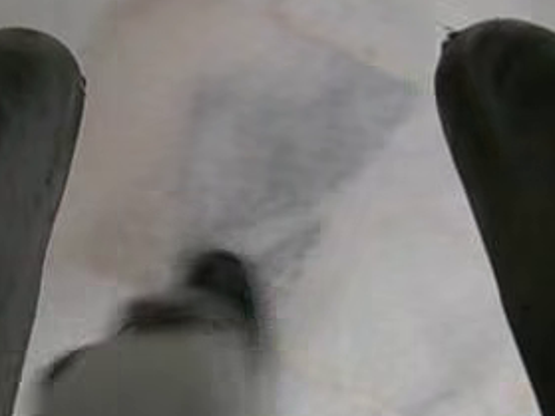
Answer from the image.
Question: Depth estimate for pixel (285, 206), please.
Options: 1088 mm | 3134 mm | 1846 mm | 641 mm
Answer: 641 mm

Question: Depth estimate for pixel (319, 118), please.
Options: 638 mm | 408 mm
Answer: 638 mm

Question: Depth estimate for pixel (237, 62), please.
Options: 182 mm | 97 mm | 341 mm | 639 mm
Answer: 639 mm

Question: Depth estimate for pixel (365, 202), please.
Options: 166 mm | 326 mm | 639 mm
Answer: 639 mm

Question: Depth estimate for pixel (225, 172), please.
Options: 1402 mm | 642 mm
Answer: 642 mm

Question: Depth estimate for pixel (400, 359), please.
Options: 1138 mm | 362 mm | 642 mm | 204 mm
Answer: 642 mm

